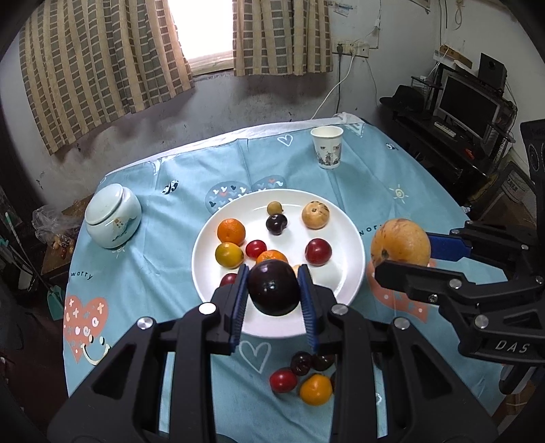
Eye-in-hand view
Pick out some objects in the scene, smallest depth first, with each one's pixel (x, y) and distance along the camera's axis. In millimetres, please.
red cherry tomato: [283, 380]; 186 mm
dark cherry: [320, 363]; 199 mm
orange tangerine: [269, 254]; 275 mm
red cherry tomato: [318, 251]; 281 mm
white plate: [343, 273]; 285 mm
red cherry tomato: [253, 249]; 299 mm
white ceramic jar: [113, 215]; 306 mm
orange tangerine: [229, 230]; 311 mm
dark cherry: [275, 224]; 333 mm
white paper cup: [327, 140]; 400 mm

